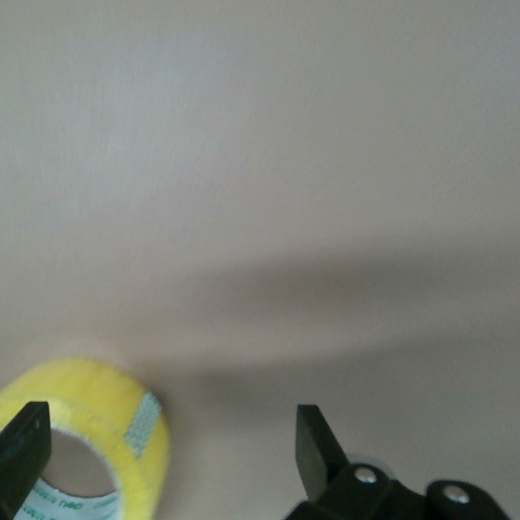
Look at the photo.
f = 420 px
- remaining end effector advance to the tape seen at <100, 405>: 4.2cm
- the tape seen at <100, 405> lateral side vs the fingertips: left
